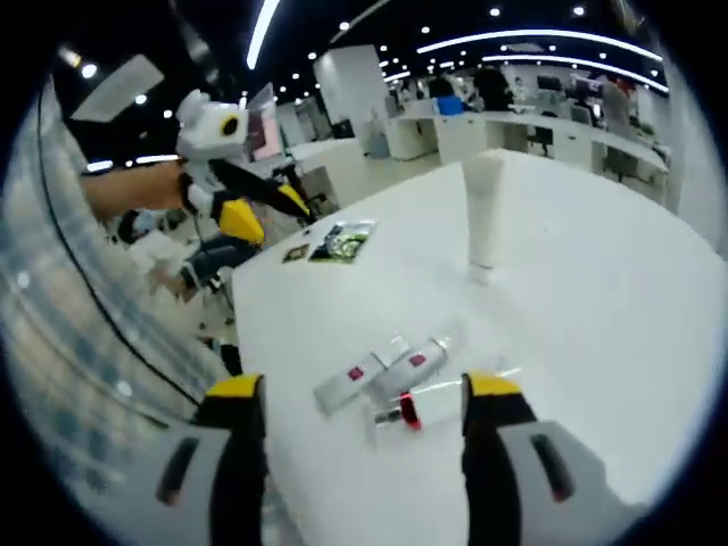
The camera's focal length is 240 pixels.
point x=560, y=256 depth value: 0.31 metres
Euclidean point x=420, y=308–point x=349, y=333: 0.10 metres
point x=448, y=352 / point x=547, y=307 distance: 0.16 metres
far object point x=349, y=333 vs point x=448, y=352: Point x=349, y=333
